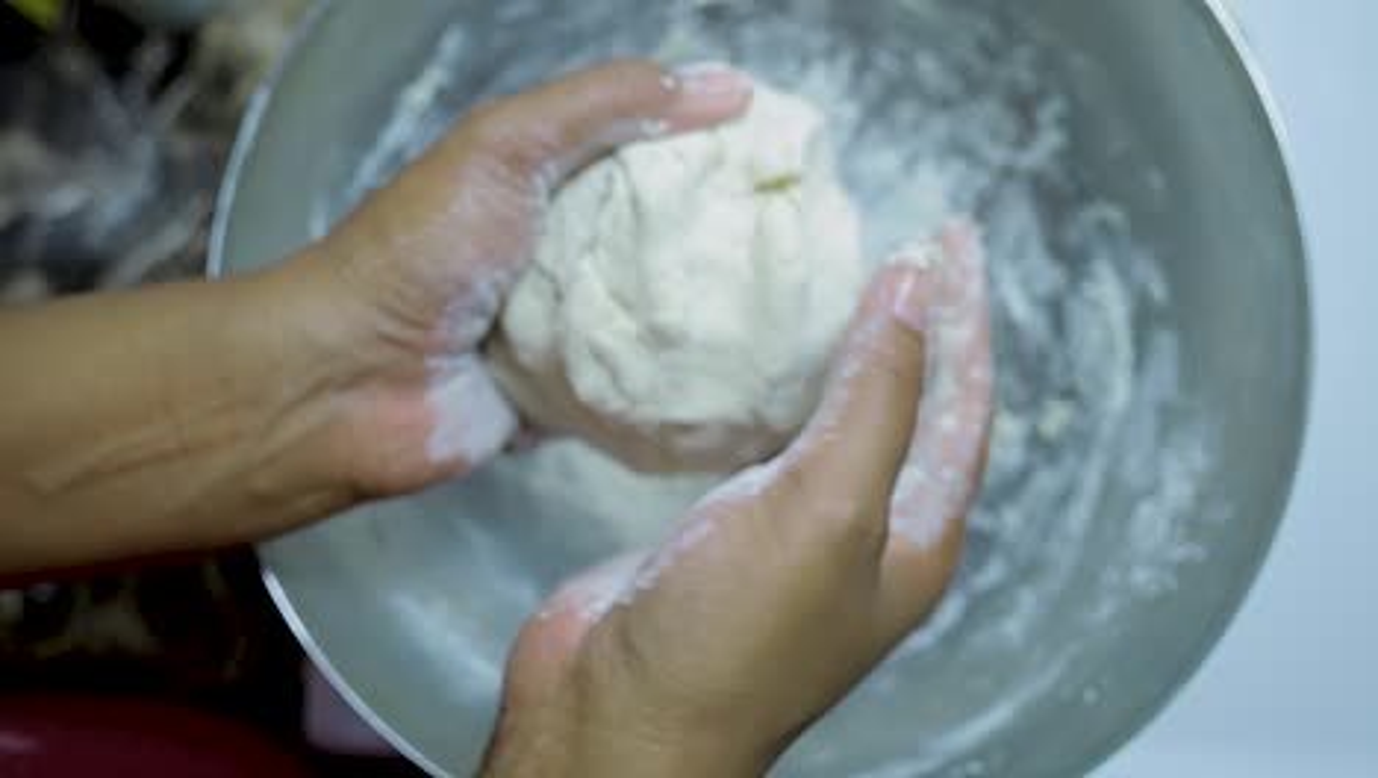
> distance camera the kneaded dough @ (687, 293)
(Unit: inches)
about 21.3in
> How far from the camera would you say the spot at (758, 623) is? (Unit: inches)
about 18.6in
> How far into the scene is the spot at (1102, 649), counting from the camera? (Unit: inches)
about 21.8in
> Is the spot at (1032, 30) in excess of 9in from the lens?
yes
> What distance is the spot at (1135, 434) from the camera at? (Unit: inches)
about 22.3in
> How far apart, point to point, are the spot at (758, 623) and the kneaded dough @ (687, 293)? (Unit: inches)
about 3.9in
